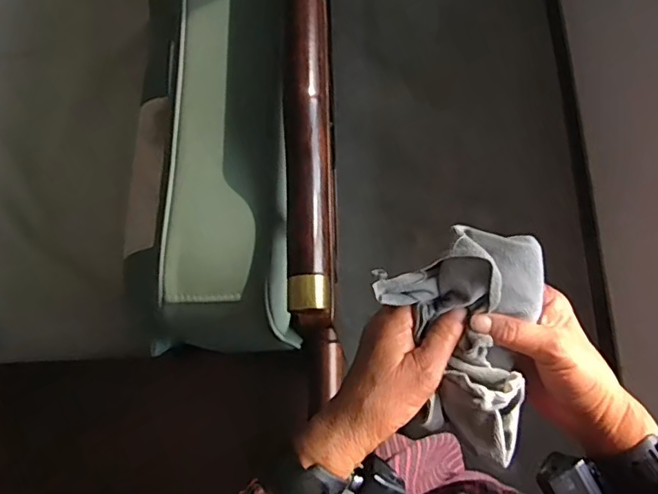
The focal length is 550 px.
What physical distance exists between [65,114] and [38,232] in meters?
0.28

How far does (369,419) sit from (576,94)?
52.77 inches

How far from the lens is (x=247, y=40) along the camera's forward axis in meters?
0.63

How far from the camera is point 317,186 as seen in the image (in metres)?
0.53

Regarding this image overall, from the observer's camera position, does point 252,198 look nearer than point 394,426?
No

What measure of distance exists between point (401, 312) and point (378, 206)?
107.3 cm

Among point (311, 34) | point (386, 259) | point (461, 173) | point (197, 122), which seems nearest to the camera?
point (311, 34)

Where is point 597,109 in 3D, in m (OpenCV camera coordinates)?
(0.672, -0.344, 1.310)

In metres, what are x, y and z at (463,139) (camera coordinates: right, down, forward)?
(0.442, -0.354, 1.760)

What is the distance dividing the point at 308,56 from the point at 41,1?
104.7 cm

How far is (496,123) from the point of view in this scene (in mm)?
1675

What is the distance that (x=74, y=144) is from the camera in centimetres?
122.3

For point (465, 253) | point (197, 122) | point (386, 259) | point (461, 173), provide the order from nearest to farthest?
point (465, 253) → point (197, 122) → point (386, 259) → point (461, 173)

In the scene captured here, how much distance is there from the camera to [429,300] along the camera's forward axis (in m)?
0.39

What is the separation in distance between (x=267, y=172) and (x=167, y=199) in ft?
0.35

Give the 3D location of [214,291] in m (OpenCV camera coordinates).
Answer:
(-0.114, 0.044, 0.581)

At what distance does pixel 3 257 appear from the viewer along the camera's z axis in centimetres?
109.0

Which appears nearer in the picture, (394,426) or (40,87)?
(394,426)

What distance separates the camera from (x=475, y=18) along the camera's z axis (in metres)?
2.06

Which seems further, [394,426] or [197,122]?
[197,122]

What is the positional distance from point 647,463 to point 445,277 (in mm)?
183

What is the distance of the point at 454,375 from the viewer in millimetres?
379

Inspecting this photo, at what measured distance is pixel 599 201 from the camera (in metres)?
1.32
